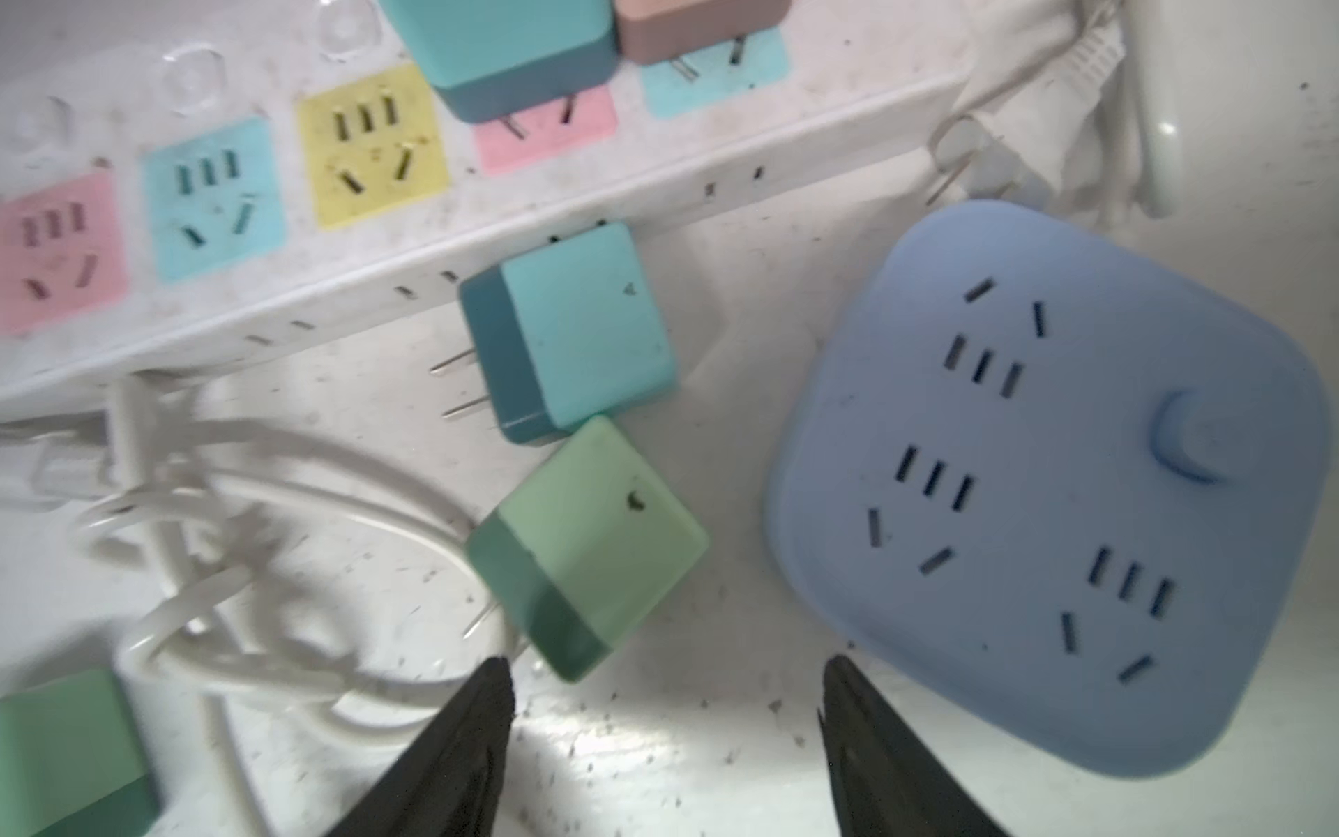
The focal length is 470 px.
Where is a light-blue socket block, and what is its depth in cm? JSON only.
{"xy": [211, 178], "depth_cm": 11.8}
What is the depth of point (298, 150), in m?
0.12
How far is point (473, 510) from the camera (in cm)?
13.5
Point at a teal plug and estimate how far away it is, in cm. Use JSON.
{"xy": [504, 56], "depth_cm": 9.8}
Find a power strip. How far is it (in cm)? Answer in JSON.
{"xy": [123, 79], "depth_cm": 12.2}
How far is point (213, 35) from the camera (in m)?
0.12
